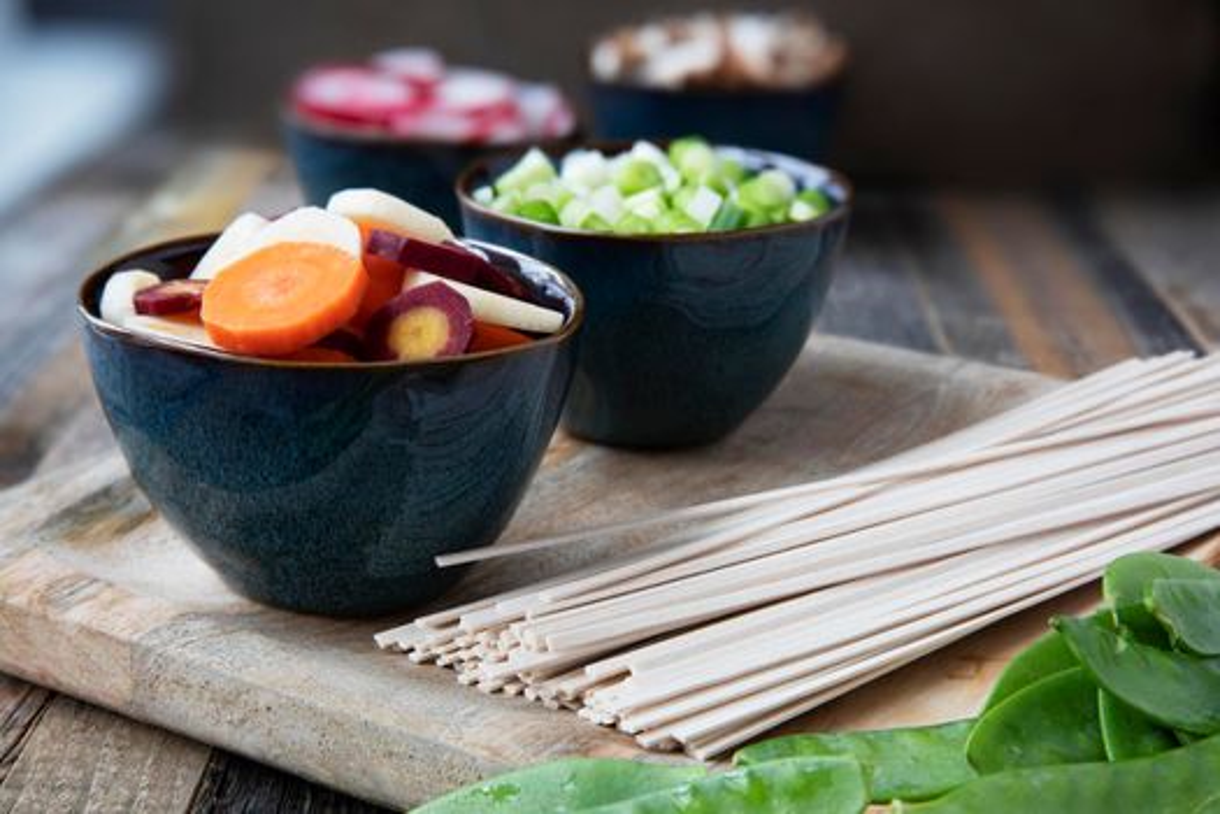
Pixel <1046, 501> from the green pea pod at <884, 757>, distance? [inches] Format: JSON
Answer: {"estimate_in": 4.8}
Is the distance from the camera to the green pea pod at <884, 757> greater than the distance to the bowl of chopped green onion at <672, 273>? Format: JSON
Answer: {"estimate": false}
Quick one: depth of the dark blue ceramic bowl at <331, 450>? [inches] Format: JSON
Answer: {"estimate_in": 26.2}
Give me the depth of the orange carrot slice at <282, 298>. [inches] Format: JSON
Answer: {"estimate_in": 26.4}
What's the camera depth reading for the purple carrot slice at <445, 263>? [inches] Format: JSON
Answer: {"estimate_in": 27.5}
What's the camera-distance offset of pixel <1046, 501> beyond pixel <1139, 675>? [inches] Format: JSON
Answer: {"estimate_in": 3.9}
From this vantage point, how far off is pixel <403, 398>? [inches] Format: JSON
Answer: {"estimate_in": 26.1}
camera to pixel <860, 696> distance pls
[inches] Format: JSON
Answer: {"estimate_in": 26.5}
